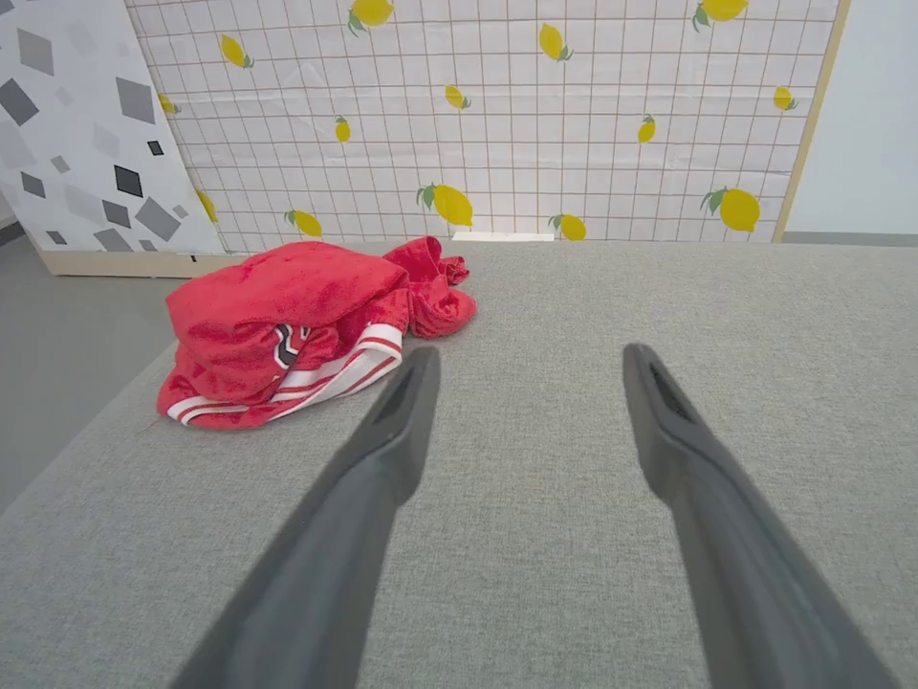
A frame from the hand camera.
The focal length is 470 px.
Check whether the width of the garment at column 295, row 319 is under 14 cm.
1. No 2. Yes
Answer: 2. Yes
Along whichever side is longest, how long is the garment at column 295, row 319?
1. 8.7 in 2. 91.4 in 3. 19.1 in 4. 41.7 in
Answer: 1. 8.7 in
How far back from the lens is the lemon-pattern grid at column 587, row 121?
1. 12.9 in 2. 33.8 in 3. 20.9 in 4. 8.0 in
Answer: 2. 33.8 in
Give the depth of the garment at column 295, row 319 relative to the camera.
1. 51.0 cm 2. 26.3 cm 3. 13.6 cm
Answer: 2. 26.3 cm
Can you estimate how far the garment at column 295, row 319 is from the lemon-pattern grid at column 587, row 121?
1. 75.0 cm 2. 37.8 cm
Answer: 1. 75.0 cm
